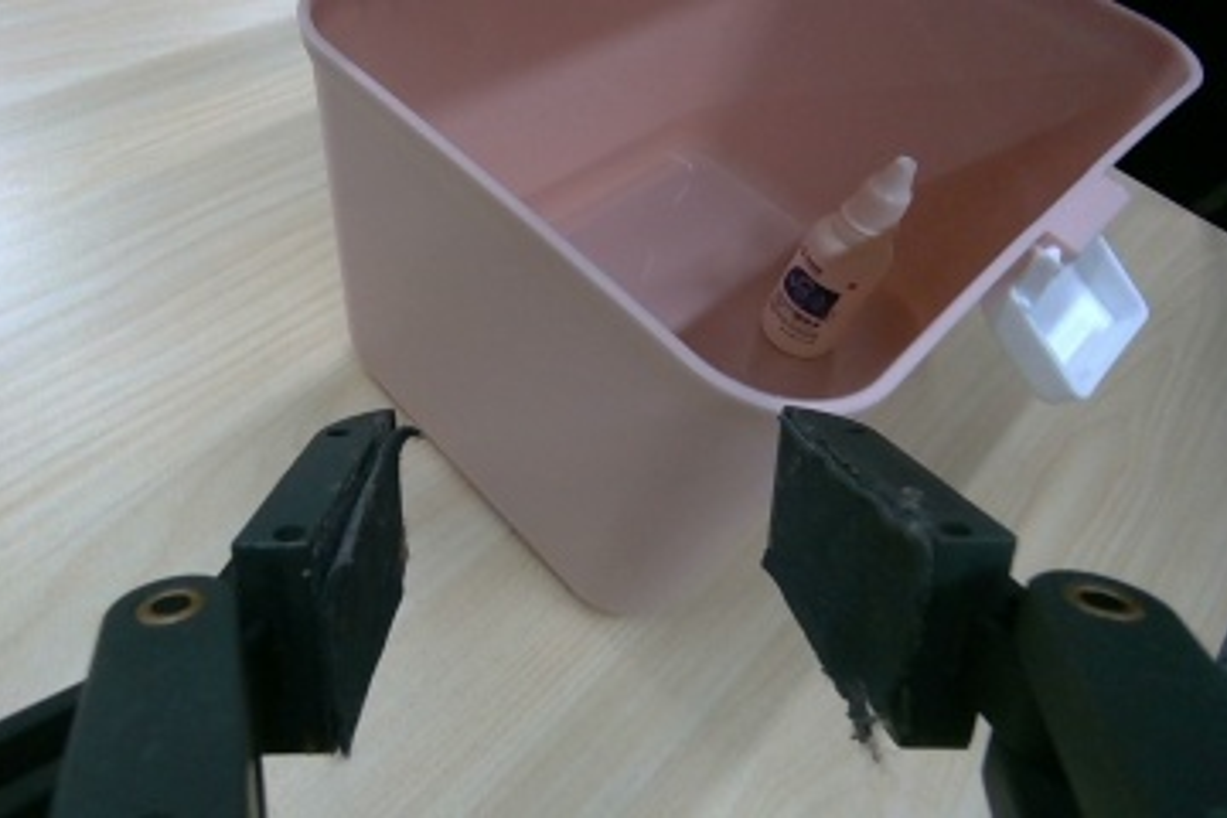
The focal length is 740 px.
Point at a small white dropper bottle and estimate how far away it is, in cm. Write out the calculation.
Location: (836, 260)
Edge pixels: (778, 349), (913, 160)
Apparent span = √((913 − 778)² + (349 − 160)²) = 232 px
Physical span ≈ 8.1 cm
Distance = focal length × physical span / apparent span = 740 × 8.1 / 232 = 25.8 cm
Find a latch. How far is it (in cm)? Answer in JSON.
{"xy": [1075, 308], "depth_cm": 17.0}
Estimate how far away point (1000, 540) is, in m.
0.068
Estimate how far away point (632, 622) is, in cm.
22.8
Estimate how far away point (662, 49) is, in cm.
29.1
